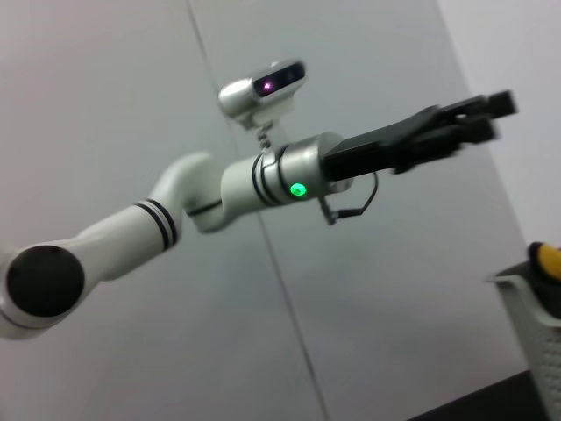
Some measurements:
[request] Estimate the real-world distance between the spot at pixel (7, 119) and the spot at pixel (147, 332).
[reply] 0.337 m
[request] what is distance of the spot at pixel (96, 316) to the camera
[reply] 0.690 m
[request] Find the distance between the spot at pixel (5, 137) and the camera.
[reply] 0.705 m
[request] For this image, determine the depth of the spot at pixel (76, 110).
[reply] 0.724 m
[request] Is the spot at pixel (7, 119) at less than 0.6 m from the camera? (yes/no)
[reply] No
